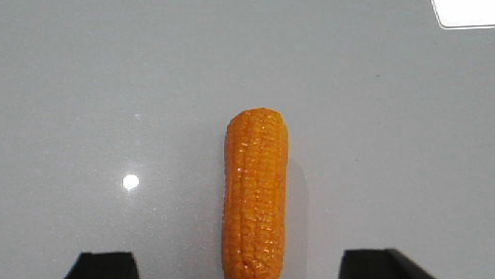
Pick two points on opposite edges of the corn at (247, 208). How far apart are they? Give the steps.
True size ≈ 3.8 cm
Edge pixels: (224, 208), (284, 210)
Size in the image = √((284 − 224)² + (210 − 208)²) = 60 px
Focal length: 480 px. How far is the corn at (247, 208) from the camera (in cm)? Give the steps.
Depth = focal length × true size / size in the image = 480 × 3.8 / 60 = 30.4 cm
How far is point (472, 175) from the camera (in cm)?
34.0
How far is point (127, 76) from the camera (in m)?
0.411
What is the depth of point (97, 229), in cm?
33.7
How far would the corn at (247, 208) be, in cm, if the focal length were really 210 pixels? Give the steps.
Depth = focal length × true size / size in the image = 210 × 3.8 / 60 = 13.3 cm
